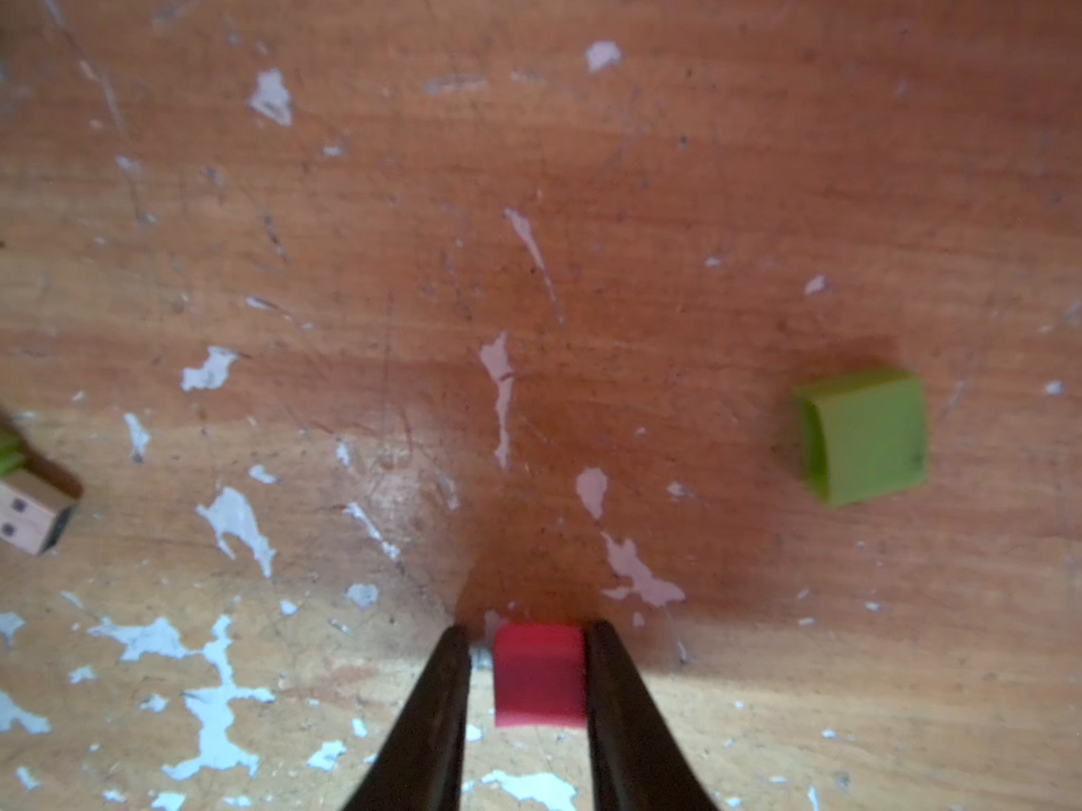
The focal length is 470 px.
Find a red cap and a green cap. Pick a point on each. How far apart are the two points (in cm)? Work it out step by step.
Red cap: pixel (540, 675), depth ≈ 9.1 cm
Green cap: pixel (865, 437), depth ≈ 7.4 cm
Offset in the image plane ≈ 6.8 cm
Depth offset = 9.1 − 7.4 = 1.7 cm
Straight-line distance = √(offset in the image plane² + depth offset²) = √(6.8² + 1.7²) = 7.0 cm
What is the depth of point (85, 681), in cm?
10.6
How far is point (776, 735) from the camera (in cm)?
10.2
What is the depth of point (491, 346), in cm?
8.1
